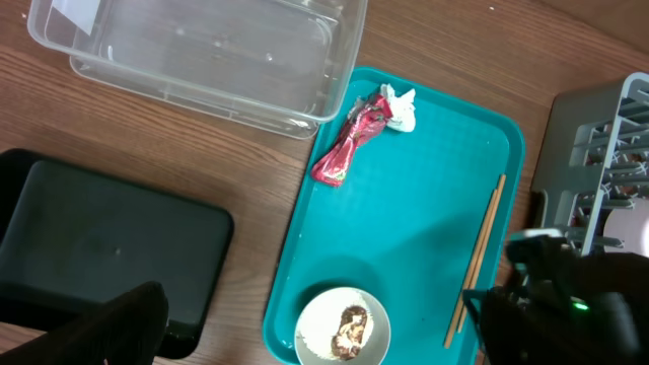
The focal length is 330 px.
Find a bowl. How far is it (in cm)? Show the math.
Location: (320, 314)
Opposite edges: (296, 325), (389, 325)
Apparent size = 389 - 296 = 93 px
Actual size: about 12.1 cm
Distance = focal length * actual size / apparent size = 330 * 12.1 / 93 = 42.9 cm
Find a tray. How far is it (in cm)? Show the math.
Location: (381, 237)
Opposite edges: (296, 207), (499, 258)
Apparent size = sqrt((499 - 296)^2 + (258 - 207)^2) = 209 px
Actual size: about 30.4 cm
Distance = focal length * actual size / apparent size = 330 * 30.4 / 209 = 48.0 cm
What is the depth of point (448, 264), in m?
0.479
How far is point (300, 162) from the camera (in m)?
0.452
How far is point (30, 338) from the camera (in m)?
0.387
